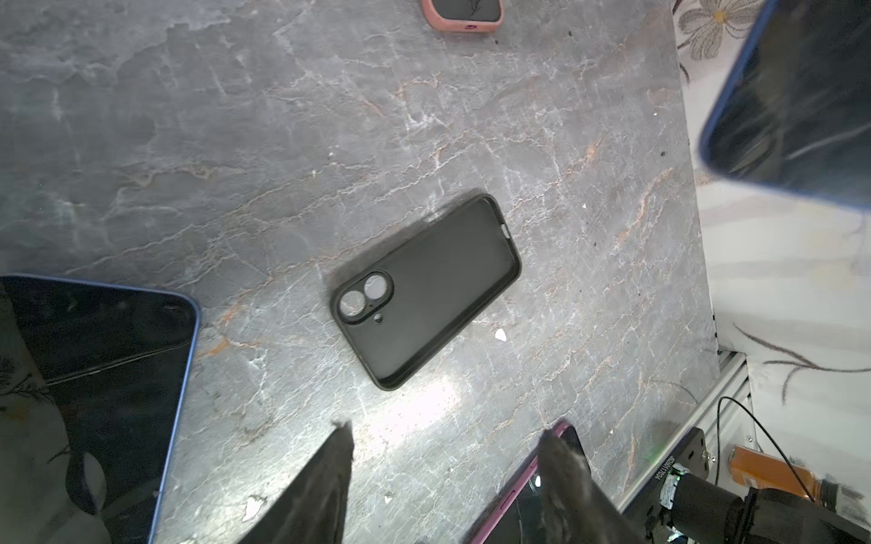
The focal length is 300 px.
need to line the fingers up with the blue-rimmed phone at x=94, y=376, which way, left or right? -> left
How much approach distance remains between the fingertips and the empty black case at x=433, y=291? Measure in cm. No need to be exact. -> 13
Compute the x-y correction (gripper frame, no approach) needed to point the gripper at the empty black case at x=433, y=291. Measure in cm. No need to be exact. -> 1 to the left; 3 down
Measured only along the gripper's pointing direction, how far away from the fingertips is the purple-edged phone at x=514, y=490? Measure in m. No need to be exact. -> 0.09
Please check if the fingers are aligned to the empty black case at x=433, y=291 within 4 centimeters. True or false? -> true
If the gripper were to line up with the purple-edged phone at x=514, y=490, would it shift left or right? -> right
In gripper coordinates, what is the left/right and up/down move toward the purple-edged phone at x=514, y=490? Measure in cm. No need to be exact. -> 6 to the right; 18 down
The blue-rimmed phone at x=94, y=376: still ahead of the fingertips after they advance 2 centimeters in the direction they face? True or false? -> true
